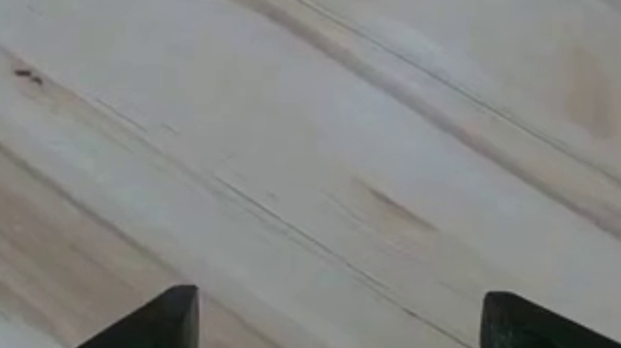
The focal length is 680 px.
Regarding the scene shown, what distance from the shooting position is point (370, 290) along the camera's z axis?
0.19m

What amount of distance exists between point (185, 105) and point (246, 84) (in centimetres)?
2.0

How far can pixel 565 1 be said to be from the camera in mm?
190

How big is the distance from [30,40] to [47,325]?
0.09 meters

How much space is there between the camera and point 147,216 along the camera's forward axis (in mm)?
203

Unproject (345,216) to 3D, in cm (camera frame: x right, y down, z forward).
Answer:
(1.0, 1.2, 19.4)

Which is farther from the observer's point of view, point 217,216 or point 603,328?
point 217,216

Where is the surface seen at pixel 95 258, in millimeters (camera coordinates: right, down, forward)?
(-66, 26, 205)

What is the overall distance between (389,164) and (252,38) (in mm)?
55

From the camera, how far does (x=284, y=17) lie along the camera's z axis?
0.664ft

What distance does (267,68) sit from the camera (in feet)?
0.66

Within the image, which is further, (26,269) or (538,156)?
(26,269)

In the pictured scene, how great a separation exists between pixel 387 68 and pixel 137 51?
0.08m

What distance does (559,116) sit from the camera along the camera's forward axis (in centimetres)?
18.7

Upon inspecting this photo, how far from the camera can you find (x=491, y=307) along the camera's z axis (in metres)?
0.10

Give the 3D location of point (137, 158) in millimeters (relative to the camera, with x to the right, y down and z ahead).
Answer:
(-53, -5, 206)

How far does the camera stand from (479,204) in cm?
18.8

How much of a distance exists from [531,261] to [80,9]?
155mm

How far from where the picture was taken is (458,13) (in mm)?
194

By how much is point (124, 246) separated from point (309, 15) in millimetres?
88

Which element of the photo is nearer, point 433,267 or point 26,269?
point 433,267
